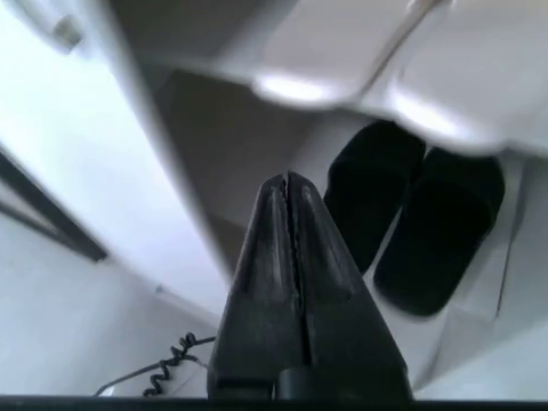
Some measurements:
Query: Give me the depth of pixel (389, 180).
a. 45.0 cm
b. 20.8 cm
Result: a
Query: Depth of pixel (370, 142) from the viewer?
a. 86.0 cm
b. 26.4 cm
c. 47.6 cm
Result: c
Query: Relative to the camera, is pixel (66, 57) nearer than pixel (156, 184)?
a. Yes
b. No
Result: a
